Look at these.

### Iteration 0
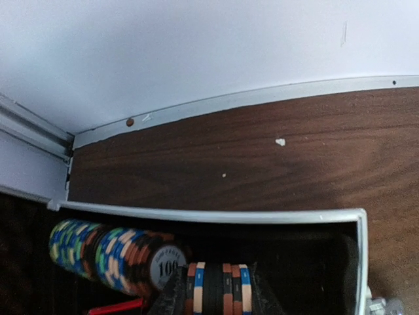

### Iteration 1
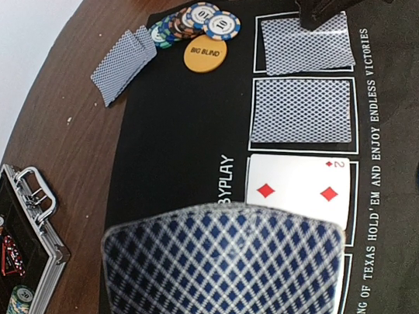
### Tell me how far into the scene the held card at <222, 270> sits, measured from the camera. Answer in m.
0.057 meters or so.

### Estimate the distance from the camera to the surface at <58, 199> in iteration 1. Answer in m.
Depth: 0.316 meters.

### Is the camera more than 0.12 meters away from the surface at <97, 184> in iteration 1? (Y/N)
Y.

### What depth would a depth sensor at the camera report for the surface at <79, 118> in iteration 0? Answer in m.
That's 0.205 meters.

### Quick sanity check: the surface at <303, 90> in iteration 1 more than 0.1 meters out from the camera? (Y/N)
Y.

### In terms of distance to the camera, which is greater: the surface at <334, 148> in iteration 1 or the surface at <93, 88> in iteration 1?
My answer is the surface at <93, 88> in iteration 1.

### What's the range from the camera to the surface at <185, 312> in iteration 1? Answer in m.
Roughly 0.057 meters.

